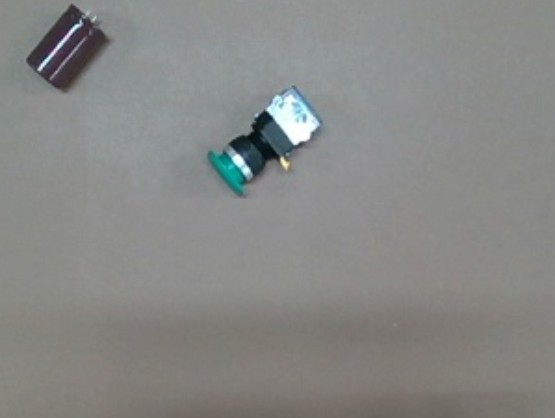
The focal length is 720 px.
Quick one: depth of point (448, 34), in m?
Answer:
0.535 m.
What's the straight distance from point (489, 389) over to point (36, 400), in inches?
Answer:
13.8 in.
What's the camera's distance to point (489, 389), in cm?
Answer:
54.6 cm.
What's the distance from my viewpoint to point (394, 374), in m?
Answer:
0.544 m.
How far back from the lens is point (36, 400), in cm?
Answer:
53.5 cm.
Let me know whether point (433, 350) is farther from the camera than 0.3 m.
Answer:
Yes.
